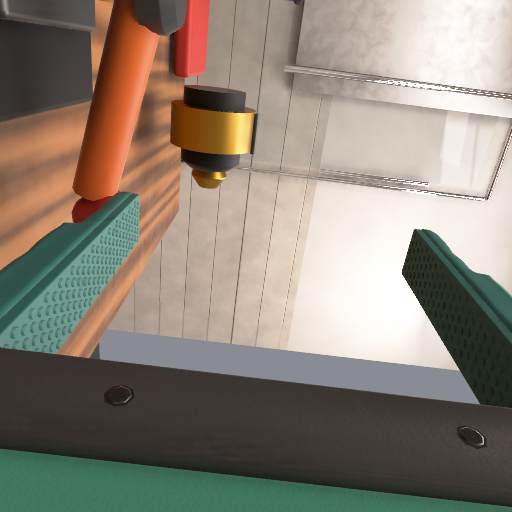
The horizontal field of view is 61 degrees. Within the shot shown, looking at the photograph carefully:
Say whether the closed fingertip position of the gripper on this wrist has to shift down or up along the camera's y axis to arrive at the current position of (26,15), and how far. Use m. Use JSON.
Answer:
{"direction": "up", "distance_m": 0.083}

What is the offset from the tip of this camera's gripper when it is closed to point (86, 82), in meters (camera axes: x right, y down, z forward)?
(-0.110, -0.094, 0.052)

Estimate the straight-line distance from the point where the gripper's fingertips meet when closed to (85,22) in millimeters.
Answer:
146

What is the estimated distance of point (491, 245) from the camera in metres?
2.37

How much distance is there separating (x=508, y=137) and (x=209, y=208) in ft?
5.03

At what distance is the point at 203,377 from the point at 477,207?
2513mm

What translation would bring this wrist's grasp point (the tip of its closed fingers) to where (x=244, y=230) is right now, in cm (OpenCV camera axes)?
(-7.2, -13.0, 217.1)

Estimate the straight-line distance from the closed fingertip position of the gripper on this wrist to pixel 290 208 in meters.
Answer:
2.13

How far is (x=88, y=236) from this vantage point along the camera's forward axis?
15.2 centimetres

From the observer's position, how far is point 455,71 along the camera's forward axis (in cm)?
195.2

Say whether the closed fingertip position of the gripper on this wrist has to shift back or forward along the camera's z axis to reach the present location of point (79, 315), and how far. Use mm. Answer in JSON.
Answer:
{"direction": "back", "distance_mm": 63}

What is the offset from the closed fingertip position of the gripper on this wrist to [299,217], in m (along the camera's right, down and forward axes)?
(0.226, -0.197, 2.129)

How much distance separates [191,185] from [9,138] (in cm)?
207.6

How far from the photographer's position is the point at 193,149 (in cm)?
47.0

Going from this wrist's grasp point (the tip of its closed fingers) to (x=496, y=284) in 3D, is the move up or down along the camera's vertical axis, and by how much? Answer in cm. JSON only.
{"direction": "down", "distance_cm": 2.1}

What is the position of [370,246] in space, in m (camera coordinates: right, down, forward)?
(0.632, -0.052, 2.393)

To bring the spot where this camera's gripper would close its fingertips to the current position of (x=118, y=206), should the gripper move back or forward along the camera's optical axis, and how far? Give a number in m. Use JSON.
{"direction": "back", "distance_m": 0.025}

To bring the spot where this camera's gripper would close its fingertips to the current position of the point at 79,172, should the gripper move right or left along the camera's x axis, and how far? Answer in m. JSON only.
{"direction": "left", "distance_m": 0.097}

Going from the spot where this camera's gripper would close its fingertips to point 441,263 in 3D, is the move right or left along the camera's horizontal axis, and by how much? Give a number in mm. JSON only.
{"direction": "right", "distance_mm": 64}

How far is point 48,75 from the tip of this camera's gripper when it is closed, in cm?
13.7
